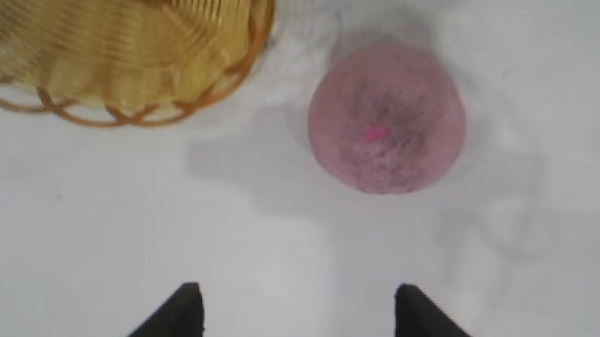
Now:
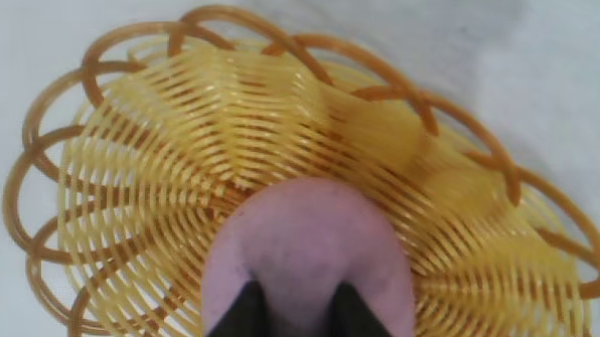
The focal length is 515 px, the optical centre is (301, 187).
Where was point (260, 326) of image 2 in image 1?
on the gripper
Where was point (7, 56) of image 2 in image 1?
out of view
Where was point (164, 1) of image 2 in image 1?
out of view
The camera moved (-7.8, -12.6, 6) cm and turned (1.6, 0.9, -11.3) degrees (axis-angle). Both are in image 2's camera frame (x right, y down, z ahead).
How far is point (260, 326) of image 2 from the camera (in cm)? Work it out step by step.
Same point in image 1: it moves with the camera, so can't triangulate
Depth by eye ≈ 10.7 cm
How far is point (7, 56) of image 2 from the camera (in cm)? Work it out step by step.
Same point in image 1: out of view, so can't triangulate
Depth by eye ≈ 18.7 cm
